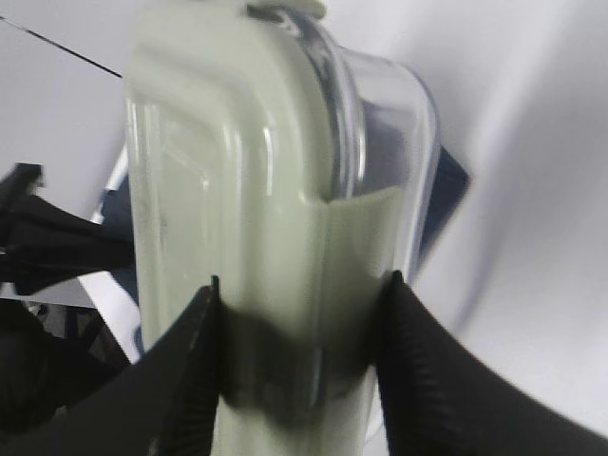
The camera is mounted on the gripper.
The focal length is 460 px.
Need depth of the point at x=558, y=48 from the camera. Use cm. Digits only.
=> 32.9
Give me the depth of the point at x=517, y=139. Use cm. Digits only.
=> 33.6
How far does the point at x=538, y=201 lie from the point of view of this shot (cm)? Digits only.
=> 31.8
